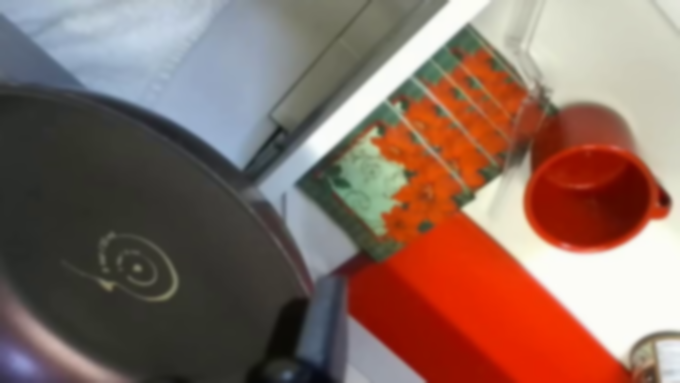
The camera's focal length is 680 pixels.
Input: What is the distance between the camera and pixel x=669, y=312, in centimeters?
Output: 60
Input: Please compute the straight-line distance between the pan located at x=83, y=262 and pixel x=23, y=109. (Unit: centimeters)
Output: 12
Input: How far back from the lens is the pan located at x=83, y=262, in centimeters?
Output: 51
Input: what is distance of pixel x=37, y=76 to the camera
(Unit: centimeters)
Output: 45
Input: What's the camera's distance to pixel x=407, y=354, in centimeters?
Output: 72
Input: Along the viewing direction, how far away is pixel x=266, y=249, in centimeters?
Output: 43
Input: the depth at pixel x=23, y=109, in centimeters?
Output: 44
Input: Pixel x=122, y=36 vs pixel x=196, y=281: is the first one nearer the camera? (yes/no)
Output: No.
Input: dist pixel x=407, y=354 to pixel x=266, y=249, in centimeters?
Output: 34
